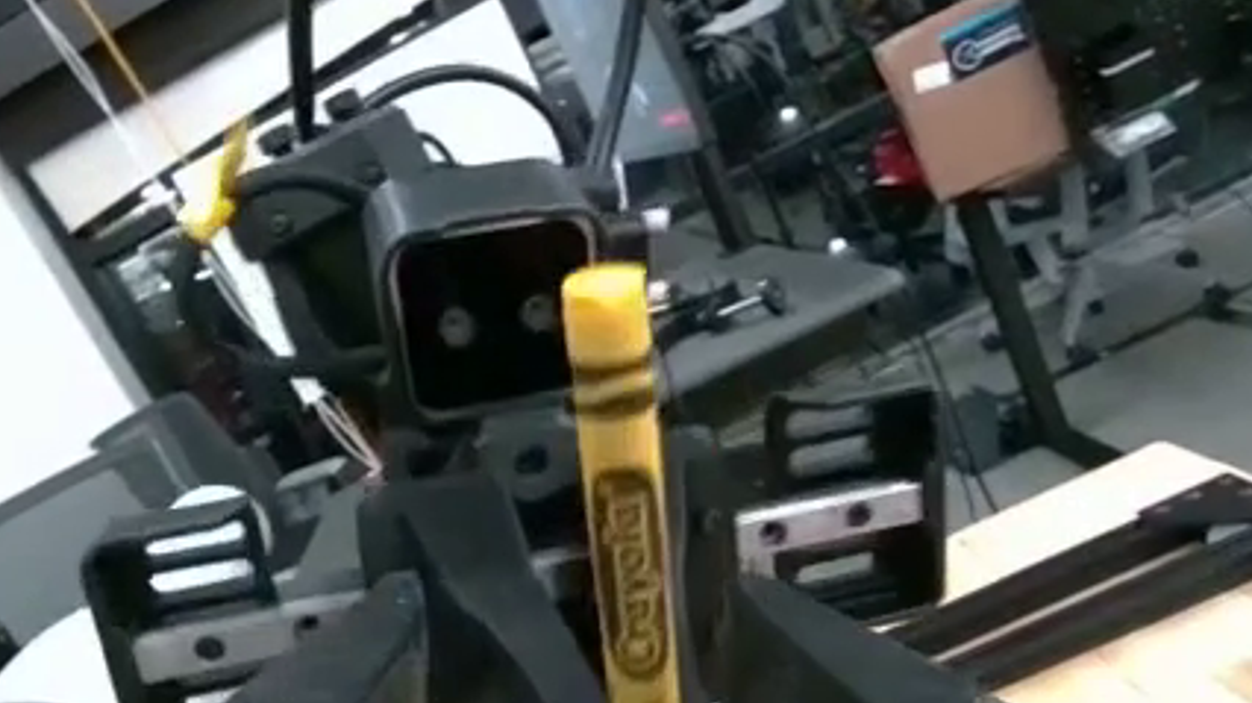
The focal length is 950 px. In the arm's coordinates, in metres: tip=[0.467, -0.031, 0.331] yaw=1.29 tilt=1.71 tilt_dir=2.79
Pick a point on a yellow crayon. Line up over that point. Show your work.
Yellow crayon: at (603, 298)
Going straight down, the gripper lands at: (592, 610)
Offset right in the image ≈ 0.016 m
Offset up in the image ≈ -0.002 m
Image right, in the arm's axes = (cos(yaw), sin(yaw)) = (cos(1.29), sin(1.29)) = (0.277, 0.961)
Image up, in the arm's axes = (-sin(yaw), cos(yaw)) = (-0.961, 0.277)
Move = offset right × image right + offset up × image up = 0.016 × (0.277, 0.961) + (-0.002) × (-0.961, 0.277) = (0.006, 0.015) m
New position = tip + move = (0.467, -0.031) + (0.006, 0.015) = (0.473, -0.016) m
Length of the move = √(0.006² + 0.015²) = 0.016 m
Lined up to begin with (within 0.02 m)? 0.016 < 0.02, so yes
